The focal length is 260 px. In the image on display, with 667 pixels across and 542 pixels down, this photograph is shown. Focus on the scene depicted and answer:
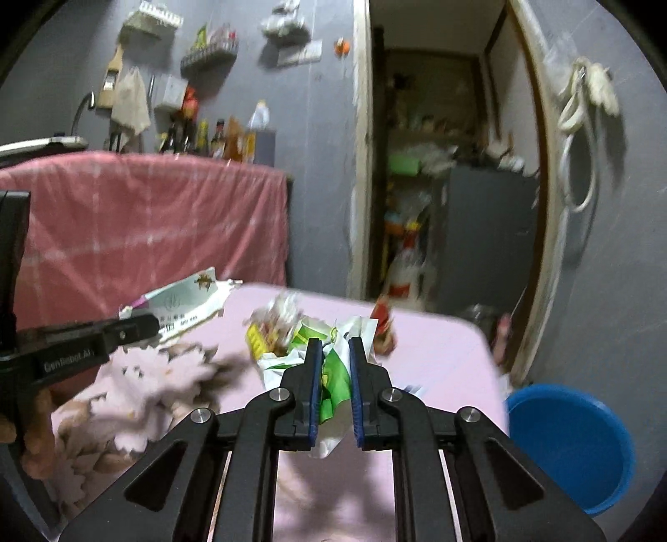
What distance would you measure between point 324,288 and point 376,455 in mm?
766

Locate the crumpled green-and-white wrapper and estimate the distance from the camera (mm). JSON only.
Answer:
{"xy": [334, 371], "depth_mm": 110}

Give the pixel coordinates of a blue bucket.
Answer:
[571, 442]

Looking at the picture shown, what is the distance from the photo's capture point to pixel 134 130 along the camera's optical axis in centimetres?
57.5

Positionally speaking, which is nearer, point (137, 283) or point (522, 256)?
point (137, 283)

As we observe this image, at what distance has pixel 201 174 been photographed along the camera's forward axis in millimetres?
422

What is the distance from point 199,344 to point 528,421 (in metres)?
0.52

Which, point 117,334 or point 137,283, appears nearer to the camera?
point 117,334

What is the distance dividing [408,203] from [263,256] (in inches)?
59.31

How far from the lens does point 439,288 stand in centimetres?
117.9

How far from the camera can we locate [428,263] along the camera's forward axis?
1545 millimetres

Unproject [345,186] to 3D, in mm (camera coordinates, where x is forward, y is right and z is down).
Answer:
(793, 47, -297)

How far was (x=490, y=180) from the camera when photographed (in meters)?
0.95

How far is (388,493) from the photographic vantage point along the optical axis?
0.12m

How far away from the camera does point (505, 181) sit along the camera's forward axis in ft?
3.06

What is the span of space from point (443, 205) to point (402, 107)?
1.20 metres

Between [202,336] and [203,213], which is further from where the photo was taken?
[203,213]

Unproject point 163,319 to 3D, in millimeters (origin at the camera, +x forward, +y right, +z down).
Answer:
(170, -133, 33)

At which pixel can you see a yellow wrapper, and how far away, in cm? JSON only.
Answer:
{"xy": [257, 340], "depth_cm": 26.0}

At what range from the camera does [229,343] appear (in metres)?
0.29
